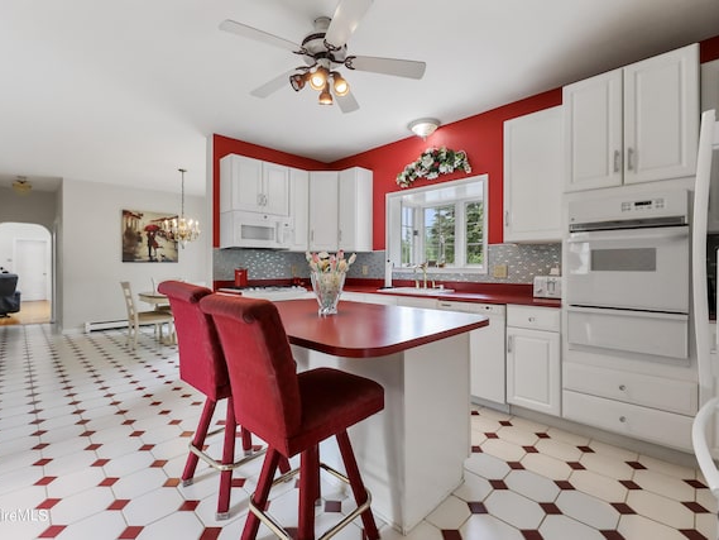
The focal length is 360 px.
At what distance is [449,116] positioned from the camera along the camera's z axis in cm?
370

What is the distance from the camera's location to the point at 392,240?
4512 mm

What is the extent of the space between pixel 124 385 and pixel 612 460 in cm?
411

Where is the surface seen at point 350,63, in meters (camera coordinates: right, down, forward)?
(-0.05, -1.21, 2.14)

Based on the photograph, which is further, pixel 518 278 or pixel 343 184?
pixel 343 184

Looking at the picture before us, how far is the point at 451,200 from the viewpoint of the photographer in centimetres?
418

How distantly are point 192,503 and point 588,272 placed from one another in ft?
8.79

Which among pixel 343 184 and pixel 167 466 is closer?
pixel 167 466

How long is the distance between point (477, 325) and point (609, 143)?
1684mm

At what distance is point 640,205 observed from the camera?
7.37 feet

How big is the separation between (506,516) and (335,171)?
4.23m

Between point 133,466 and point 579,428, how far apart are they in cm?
289

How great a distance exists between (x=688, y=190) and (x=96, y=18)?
3673 mm

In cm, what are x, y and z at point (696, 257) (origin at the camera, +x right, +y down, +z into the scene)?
(107, -4, 117)

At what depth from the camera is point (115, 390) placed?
3450 millimetres

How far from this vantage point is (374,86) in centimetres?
309

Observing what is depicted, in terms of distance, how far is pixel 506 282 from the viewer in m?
3.43

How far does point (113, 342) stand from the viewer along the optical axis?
18.5 ft

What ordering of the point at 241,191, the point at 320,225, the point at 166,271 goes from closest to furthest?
the point at 241,191, the point at 320,225, the point at 166,271

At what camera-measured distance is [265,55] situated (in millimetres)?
2605

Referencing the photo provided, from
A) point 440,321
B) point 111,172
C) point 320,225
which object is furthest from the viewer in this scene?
point 111,172

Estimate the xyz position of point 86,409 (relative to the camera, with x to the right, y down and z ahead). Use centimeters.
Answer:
(-225, 115, 299)

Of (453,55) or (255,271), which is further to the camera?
(255,271)
